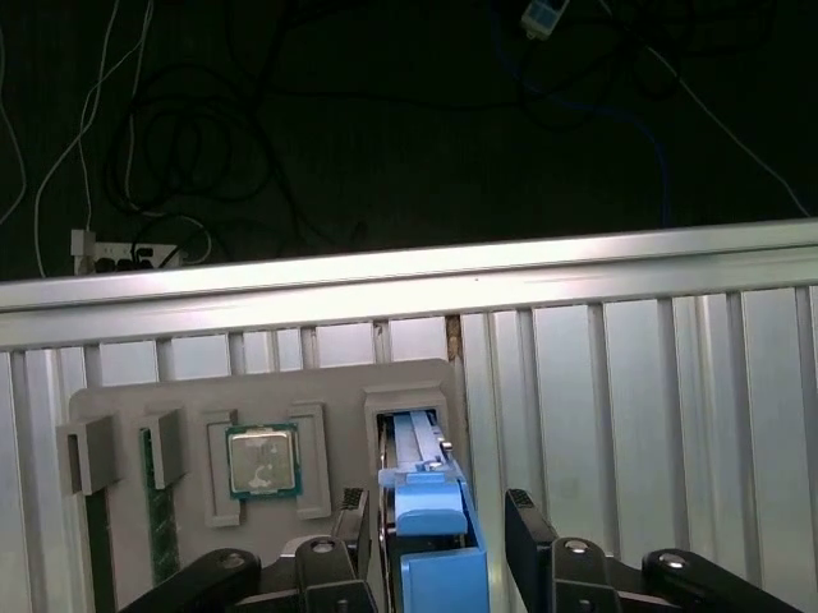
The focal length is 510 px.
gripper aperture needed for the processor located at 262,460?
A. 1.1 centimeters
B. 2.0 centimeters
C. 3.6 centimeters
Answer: C
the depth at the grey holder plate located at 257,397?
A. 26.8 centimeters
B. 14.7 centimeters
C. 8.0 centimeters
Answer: A
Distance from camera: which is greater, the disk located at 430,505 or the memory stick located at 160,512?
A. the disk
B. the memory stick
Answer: B
